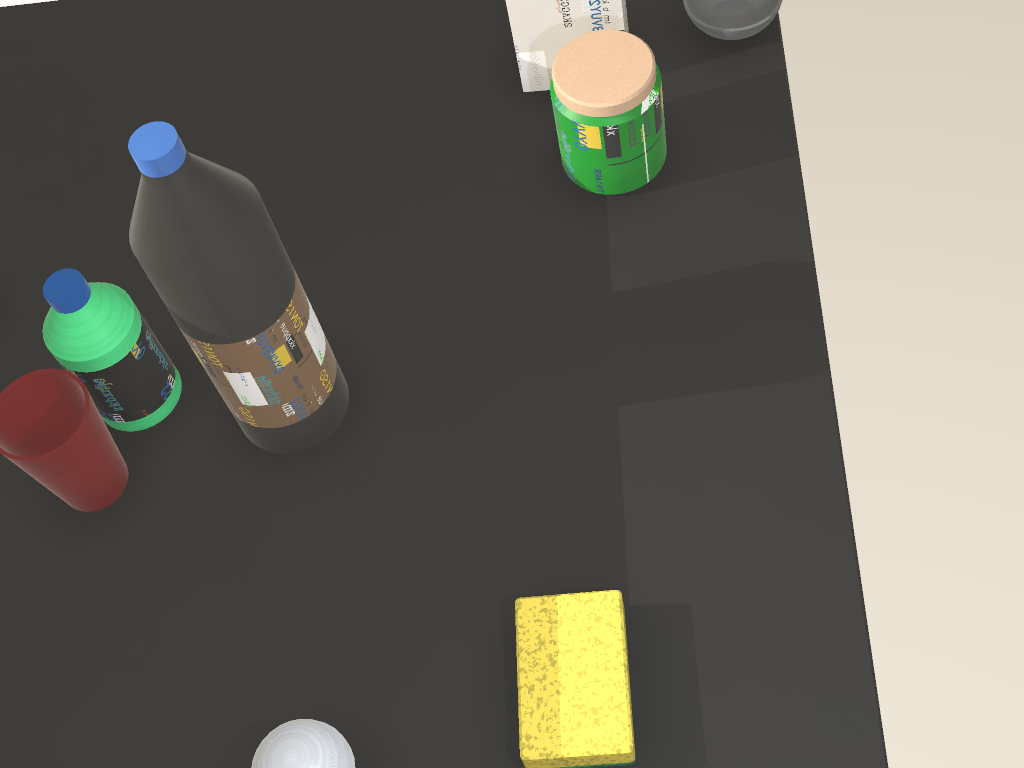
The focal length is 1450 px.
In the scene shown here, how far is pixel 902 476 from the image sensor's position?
182.9 centimetres

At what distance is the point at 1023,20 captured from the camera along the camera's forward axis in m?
2.18

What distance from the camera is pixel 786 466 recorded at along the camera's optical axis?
1.03 m

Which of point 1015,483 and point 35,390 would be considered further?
point 1015,483

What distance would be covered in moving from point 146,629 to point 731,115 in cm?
62.1

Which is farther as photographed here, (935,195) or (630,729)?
(935,195)

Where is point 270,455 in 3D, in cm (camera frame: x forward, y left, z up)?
(109.8, 18.3, -5.4)

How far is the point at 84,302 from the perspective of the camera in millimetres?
1022

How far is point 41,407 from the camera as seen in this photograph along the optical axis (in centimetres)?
106.3

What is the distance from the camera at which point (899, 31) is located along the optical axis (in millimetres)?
2208

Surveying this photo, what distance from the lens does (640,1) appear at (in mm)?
1287

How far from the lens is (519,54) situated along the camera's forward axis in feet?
3.97

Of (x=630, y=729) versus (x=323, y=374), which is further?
(x=323, y=374)

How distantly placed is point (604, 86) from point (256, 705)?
520 mm

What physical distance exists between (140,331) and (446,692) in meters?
0.35

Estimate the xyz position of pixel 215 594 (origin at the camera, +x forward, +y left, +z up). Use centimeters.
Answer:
(104.4, 21.4, -15.2)

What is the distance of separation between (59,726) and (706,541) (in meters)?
0.47
